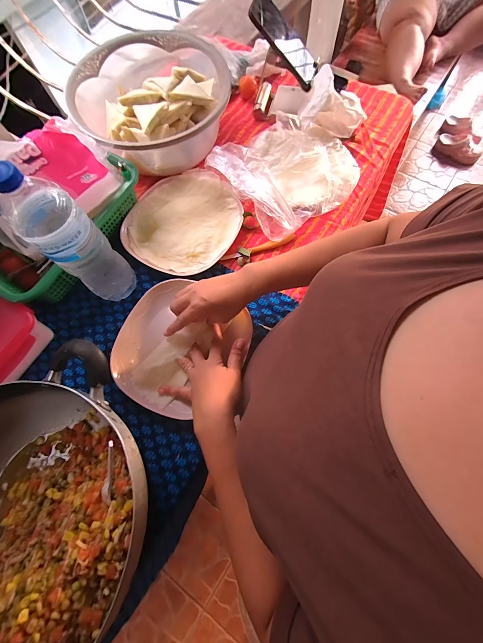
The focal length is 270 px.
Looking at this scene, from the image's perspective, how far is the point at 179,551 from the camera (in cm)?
108.6

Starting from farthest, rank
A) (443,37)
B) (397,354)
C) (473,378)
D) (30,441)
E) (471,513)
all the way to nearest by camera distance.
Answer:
(443,37) → (30,441) → (397,354) → (473,378) → (471,513)

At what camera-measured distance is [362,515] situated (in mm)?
146

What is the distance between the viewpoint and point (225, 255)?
52.2 cm

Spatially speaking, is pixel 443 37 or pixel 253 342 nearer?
pixel 253 342

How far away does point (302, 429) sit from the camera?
0.194 m

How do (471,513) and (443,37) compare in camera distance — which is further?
(443,37)

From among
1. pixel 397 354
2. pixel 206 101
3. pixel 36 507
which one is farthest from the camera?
pixel 206 101

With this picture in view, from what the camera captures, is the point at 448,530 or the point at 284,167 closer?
the point at 448,530

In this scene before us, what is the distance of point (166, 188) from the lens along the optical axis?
1.846 ft

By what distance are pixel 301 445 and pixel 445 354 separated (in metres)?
0.106

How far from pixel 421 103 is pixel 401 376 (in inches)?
67.54

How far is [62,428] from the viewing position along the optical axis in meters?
0.416

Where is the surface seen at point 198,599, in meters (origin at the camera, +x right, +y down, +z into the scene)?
(-0.163, 1.060, 1.050)

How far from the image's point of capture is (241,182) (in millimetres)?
484

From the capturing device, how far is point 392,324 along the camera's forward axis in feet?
0.617

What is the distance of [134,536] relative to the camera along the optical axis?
29.3 cm

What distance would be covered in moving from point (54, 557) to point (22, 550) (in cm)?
5.9

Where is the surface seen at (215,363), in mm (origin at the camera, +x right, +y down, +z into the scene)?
(-39, 62, 403)

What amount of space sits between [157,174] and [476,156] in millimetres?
1922

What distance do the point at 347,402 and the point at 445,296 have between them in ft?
0.307

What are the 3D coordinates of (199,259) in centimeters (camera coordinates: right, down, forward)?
(-8.0, -11.7, 51.6)

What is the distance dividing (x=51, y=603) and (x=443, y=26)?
229.1cm
